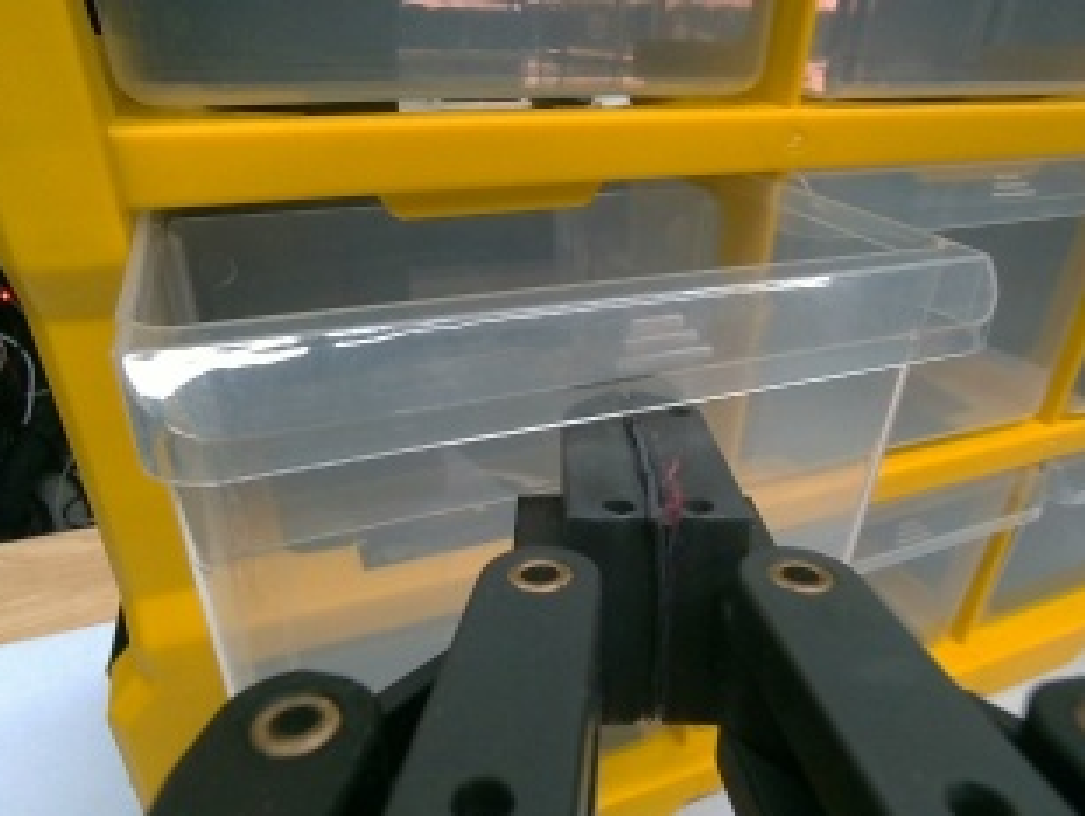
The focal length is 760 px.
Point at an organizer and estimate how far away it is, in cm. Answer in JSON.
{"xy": [201, 50], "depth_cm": 10.8}
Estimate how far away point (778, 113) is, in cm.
14.6
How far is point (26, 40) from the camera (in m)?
0.092
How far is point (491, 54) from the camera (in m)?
0.124
